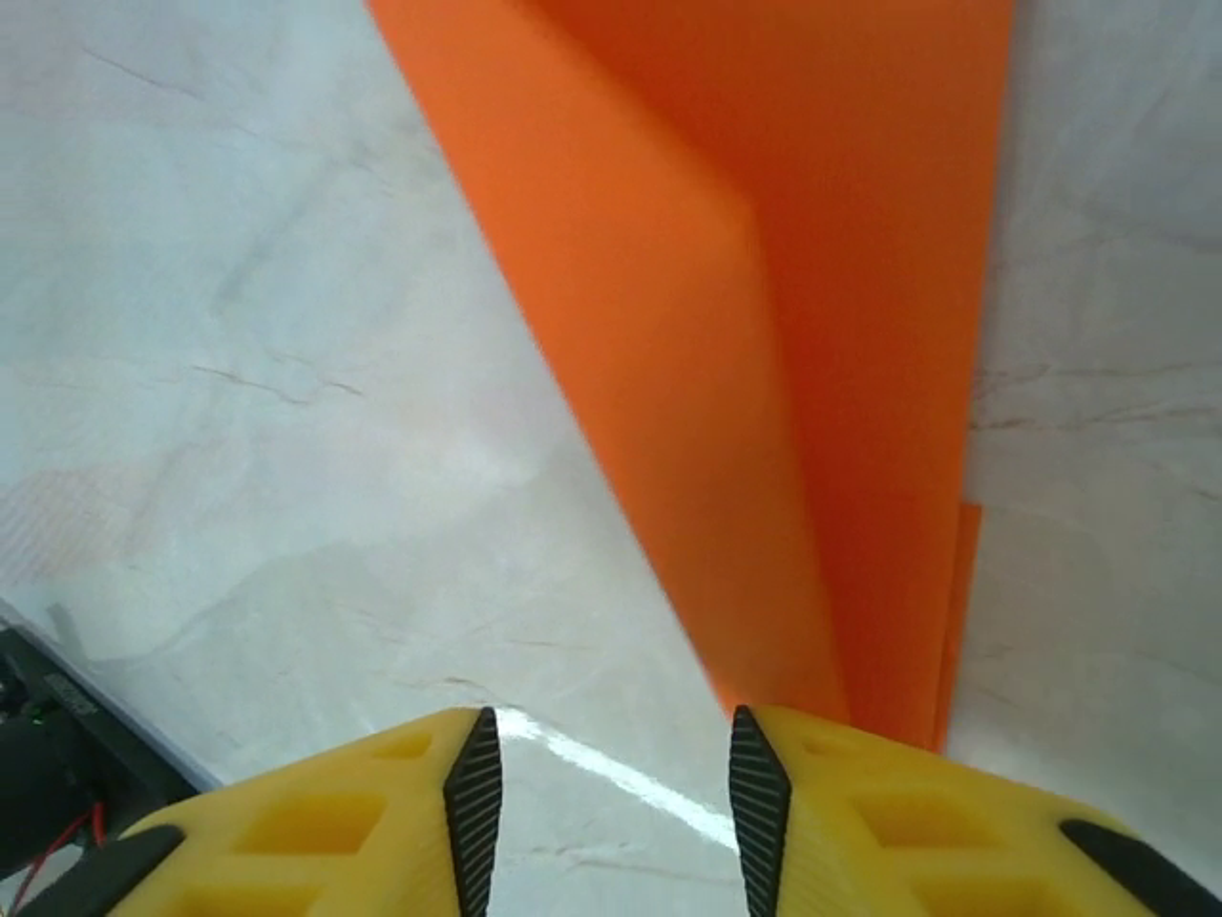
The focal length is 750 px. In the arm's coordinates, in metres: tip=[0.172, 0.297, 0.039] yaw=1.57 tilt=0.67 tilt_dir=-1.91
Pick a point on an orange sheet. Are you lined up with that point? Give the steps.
Orange sheet: pixel (833, 115)
Where the gripper would land if lowered straight down: (733, 643)
Offset right in the image ≈ 0.012 m
Offset up in the image ≈ 0.074 m
Image right, in the arm's axes = (cos(yaw), sin(yaw)) = (cos(1.57), sin(1.57)) = (0.001, 1.000)
Image up, in the arm's axes = (-sin(yaw), cos(yaw)) = (-1.000, 0.001)
Move = offset right · image right + offset up · image up = 0.012 · (0.001, 1.000) + 0.074 · (-1.000, 0.001) = (-0.074, 0.012) m
Goal = tip + move = (0.172, 0.297) + (-0.074, 0.012) = (0.098, 0.309) m
Length of the move = √((-0.074)² + 0.012²) = 0.075 m
Lined up (within 0.02 m)? 0.075 ≥ 0.02, so no
